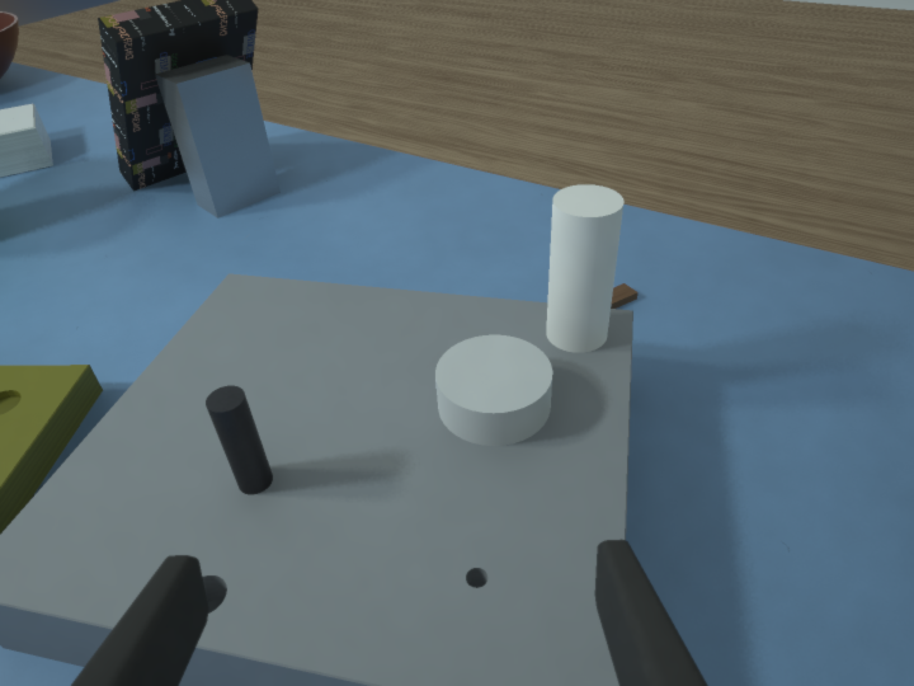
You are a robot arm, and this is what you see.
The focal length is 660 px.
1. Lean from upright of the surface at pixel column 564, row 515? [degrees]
90
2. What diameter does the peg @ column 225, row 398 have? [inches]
0.5
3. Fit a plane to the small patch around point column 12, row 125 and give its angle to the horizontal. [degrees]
1
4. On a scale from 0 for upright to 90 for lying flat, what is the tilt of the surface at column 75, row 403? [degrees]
0
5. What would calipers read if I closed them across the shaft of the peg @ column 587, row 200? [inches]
1.1
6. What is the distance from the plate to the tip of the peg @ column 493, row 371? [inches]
0.7
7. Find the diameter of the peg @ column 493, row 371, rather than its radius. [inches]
1.8
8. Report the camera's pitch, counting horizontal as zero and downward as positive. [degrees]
39
